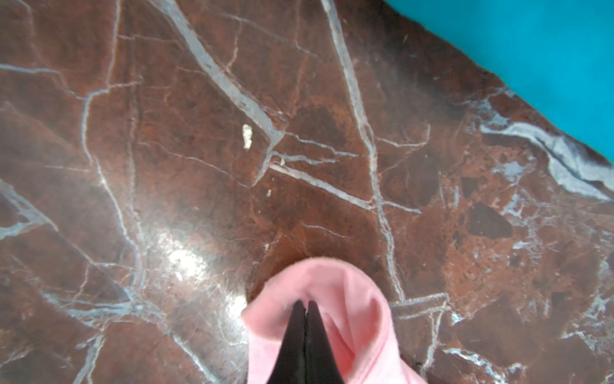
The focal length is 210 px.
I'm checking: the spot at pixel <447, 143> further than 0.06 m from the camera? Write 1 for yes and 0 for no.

1

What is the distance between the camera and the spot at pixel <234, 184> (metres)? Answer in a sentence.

Along the camera's viewing axis, the spot at pixel <234, 184> is 0.090 m out.

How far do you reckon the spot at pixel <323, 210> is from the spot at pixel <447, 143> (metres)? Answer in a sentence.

The actual distance between the spot at pixel <323, 210> and the spot at pixel <447, 143> is close to 0.062 m.

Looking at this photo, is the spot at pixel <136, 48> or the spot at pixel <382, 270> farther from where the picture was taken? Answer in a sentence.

Of the spot at pixel <136, 48> and the spot at pixel <382, 270>, the one sitting further away is the spot at pixel <382, 270>.

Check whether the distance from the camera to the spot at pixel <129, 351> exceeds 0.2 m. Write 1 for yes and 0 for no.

0

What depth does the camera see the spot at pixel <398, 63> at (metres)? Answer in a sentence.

The camera sees the spot at pixel <398, 63> at a depth of 0.087 m.

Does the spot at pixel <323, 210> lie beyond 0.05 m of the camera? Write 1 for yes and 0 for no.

1

